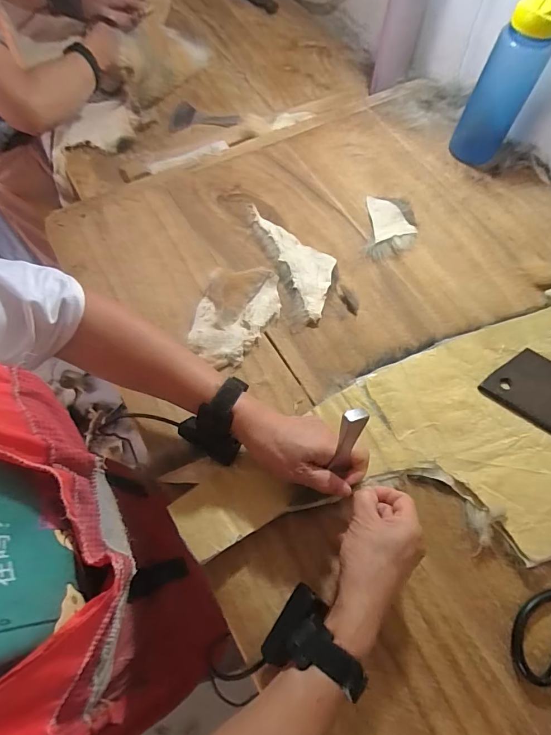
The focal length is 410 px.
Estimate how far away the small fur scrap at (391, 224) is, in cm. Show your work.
Edges: (382, 198), (382, 258)
Real size ≈ 9.4 cm
Size in pixels = 258 − 198 = 60 px
Depth = focal length × real size ÷ size in pixels = 410 × 9.4 ÷ 60 = 64.2 cm
